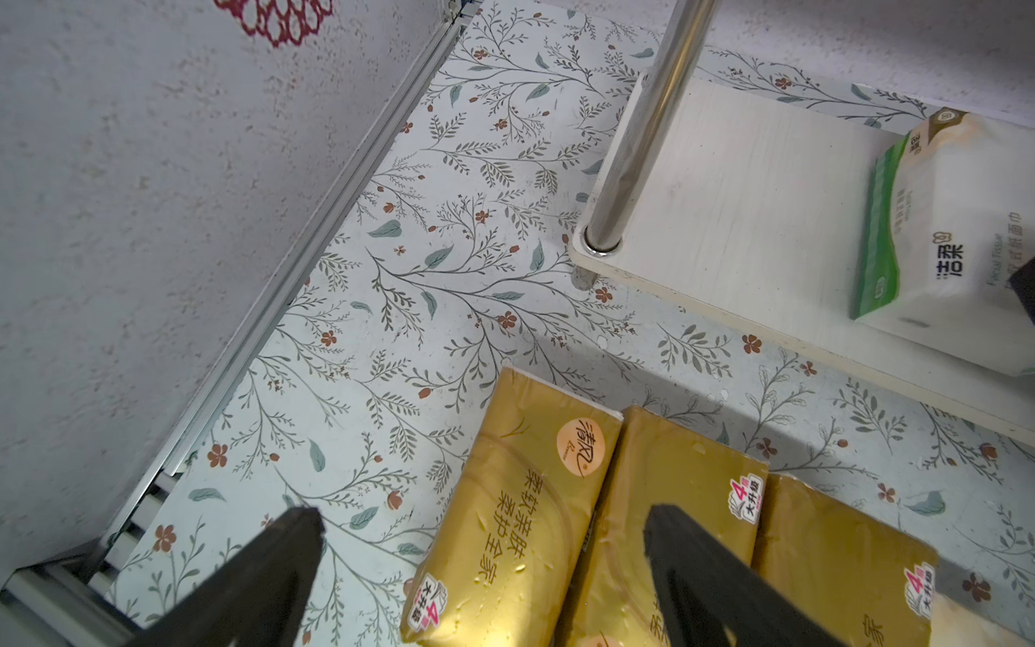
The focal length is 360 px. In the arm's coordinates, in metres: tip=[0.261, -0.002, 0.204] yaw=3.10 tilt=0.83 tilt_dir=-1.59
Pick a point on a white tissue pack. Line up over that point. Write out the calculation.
White tissue pack: at (918, 266)
Spot straight below the gripper: (500, 494)
Error right in the picture ≈ 0.248 m
Error up in the picture ≈ 0.115 m
Picture right, in the arm's axes = (cos(yaw), sin(yaw)) = (cos(3.10), sin(3.10)) = (-0.999, 0.042)
Picture up, in the arm's axes = (-sin(yaw), cos(yaw)) = (-0.042, -0.999)
Move = error right · picture right + error up · picture up = 0.248 · (-0.999, 0.042) + 0.115 · (-0.042, -0.999) = (-0.253, -0.104) m
New position = tip + move = (0.261, -0.002) + (-0.253, -0.104) = (0.008, -0.106) m
Length of the move = √((-0.253)² + (-0.104)²) = 0.274 m
Already lined up (within 0.02 m)? 0.274 ≥ 0.02, so no
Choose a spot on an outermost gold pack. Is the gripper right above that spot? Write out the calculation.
Outermost gold pack: at (494, 573)
Spot straight below the gripper: (500, 494)
Error right in the picture ≈ -0.003 m
Error up in the picture ≈ -0.037 m
Picture right, in the arm's axes = (cos(yaw), sin(yaw)) = (cos(3.10), sin(3.10)) = (-0.999, 0.042)
Picture up, in the arm's axes = (-sin(yaw), cos(yaw)) = (-0.042, -0.999)
Move = error right · picture right + error up · picture up = -0.003 · (-0.999, 0.042) + (-0.037) · (-0.042, -0.999) = (0.005, 0.037) m
New position = tip + move = (0.261, -0.002) + (0.005, 0.037) = (0.266, 0.035) m
Length of the move = √(0.005² + 0.037²) = 0.037 m
Lined up (within 0.02 m)? 0.037 ≥ 0.02, so no
